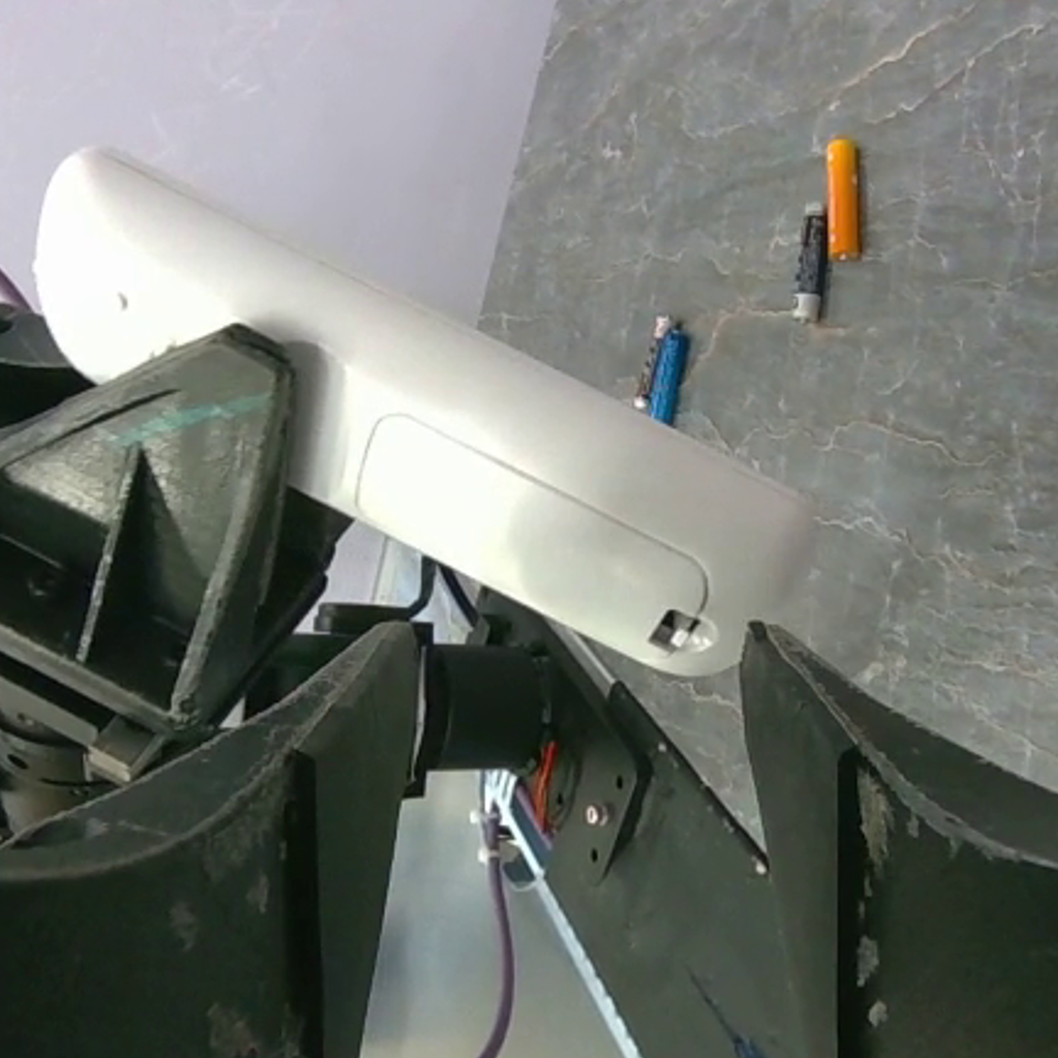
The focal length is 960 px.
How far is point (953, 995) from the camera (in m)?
0.066
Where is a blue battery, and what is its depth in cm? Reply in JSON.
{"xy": [677, 344], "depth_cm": 42.0}
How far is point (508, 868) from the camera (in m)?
0.518
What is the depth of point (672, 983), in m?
0.383
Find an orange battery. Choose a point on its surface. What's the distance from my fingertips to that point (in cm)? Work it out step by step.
Where the fingertips would meet: at (573, 645), depth ≈ 14.9 cm
Orange battery: at (841, 153), depth ≈ 33.5 cm
Forward = object depth - fingertip depth = 33.5 - 14.9 = 18.6 cm
Right of the fingertips ≈ 9.1 cm
Down from the fingertips ≈ -15.0 cm
Total distance = √(forward² + right² + down²) = √(18.6² + 9.1² + (-15.0)²) = 25.6 cm
